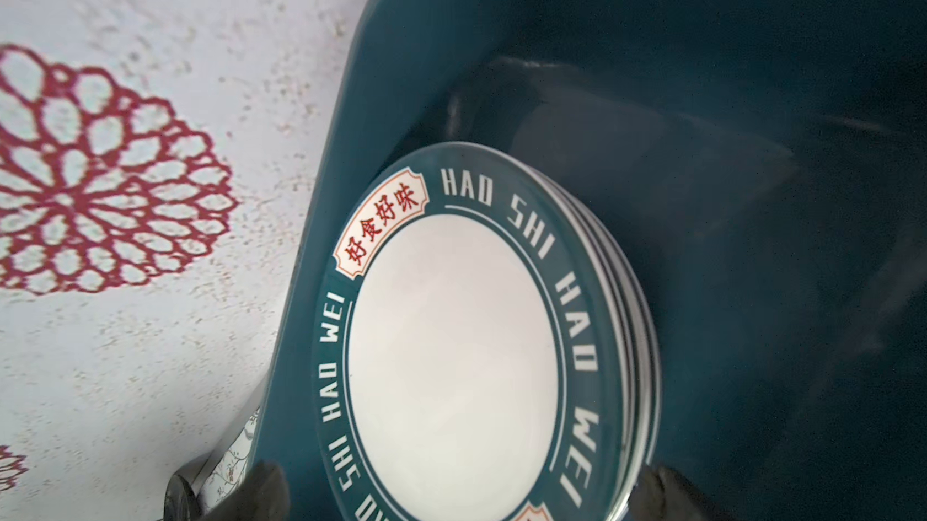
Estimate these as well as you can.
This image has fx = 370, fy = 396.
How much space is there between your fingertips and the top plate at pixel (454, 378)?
It measures 7.3 cm.
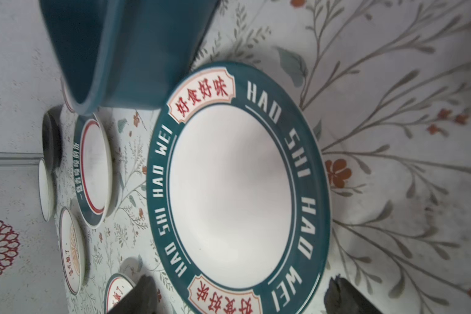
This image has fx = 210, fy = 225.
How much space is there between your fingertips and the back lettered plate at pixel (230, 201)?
It measures 7.6 cm.
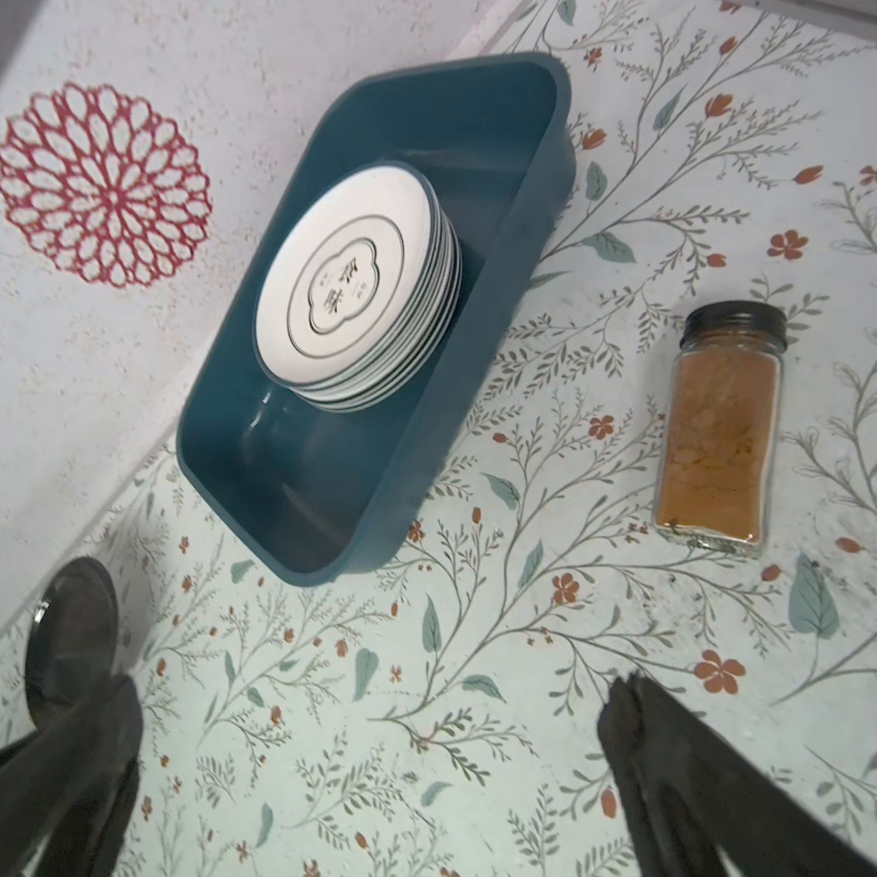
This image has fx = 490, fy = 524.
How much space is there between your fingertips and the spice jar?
It measures 20.4 cm.
